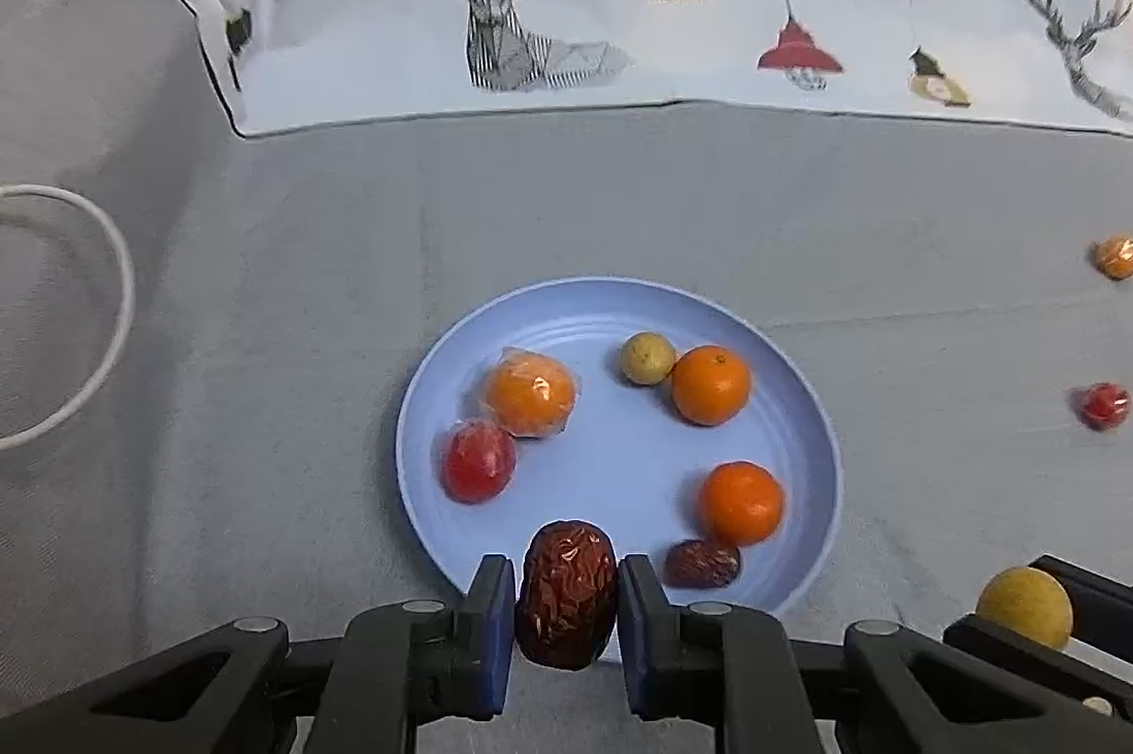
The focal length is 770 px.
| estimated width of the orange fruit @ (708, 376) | 3.9 centimetres |
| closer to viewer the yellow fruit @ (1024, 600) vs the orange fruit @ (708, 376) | The yellow fruit |
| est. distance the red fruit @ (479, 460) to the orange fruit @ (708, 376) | 11.6 centimetres |
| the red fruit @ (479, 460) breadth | 3.1 centimetres |
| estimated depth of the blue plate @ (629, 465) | 35.5 centimetres |
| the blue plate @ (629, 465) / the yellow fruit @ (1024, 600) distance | 21.5 centimetres |
